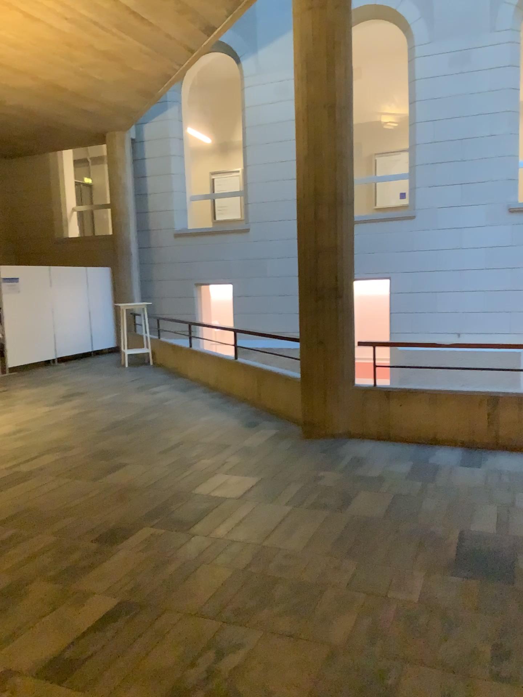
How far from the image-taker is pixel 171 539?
11.4 ft

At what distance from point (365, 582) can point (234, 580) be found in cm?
66

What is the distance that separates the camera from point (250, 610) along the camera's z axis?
8.89 ft

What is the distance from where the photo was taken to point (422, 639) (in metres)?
2.46

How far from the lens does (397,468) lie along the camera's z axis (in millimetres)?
4645

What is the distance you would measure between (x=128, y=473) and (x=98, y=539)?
1168mm

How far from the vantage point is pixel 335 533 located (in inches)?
137

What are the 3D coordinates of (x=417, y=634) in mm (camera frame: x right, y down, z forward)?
(672, 1262, 2494)

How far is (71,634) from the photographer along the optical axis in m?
2.57

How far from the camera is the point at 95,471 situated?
4738mm

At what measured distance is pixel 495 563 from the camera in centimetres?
306

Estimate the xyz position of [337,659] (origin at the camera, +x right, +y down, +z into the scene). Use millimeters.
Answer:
(314, 1292, 2355)

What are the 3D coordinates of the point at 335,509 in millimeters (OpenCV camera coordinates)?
(495, 1117, 3848)

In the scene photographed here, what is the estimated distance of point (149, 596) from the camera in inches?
112
